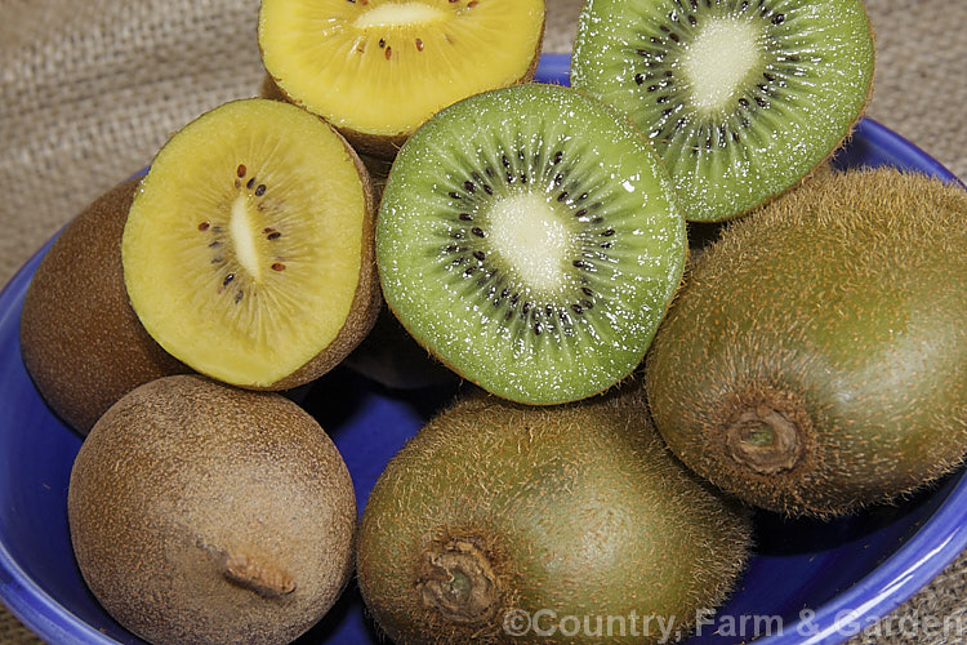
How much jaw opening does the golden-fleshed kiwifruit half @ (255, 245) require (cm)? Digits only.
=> 4.1
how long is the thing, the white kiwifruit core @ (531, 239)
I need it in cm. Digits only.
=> 1.7
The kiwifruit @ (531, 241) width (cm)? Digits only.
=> 4.9
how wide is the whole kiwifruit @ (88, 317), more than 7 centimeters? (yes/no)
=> No.
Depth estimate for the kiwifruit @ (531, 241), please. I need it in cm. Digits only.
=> 23.4
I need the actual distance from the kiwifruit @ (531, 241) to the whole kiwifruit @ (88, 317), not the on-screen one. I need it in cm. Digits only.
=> 8.1
